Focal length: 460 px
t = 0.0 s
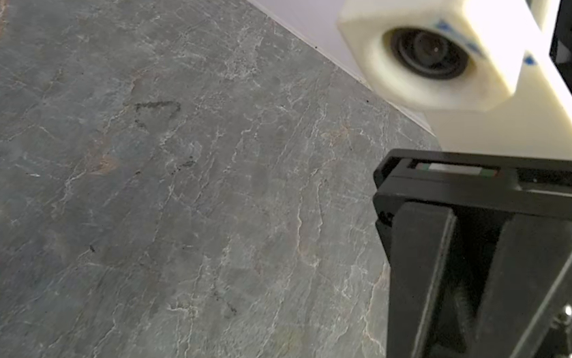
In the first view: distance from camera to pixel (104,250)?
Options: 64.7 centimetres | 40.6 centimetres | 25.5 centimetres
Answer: 40.6 centimetres
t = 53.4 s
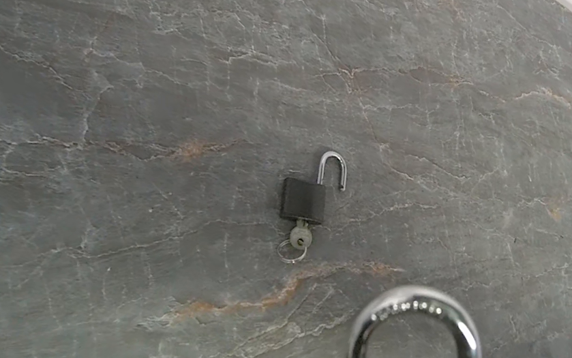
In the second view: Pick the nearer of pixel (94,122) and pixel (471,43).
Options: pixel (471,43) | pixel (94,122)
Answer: pixel (94,122)
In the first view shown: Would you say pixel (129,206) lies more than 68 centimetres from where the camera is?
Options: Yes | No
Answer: No
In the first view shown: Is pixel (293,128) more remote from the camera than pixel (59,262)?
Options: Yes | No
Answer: Yes
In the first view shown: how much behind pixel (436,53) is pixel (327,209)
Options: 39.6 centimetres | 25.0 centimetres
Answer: 39.6 centimetres
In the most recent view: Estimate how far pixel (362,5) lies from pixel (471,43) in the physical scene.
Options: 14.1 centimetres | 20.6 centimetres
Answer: 14.1 centimetres
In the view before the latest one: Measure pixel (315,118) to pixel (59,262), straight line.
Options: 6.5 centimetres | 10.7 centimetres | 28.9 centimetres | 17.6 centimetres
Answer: 28.9 centimetres
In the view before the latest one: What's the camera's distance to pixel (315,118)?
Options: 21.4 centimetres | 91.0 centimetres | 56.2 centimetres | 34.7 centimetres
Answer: 56.2 centimetres
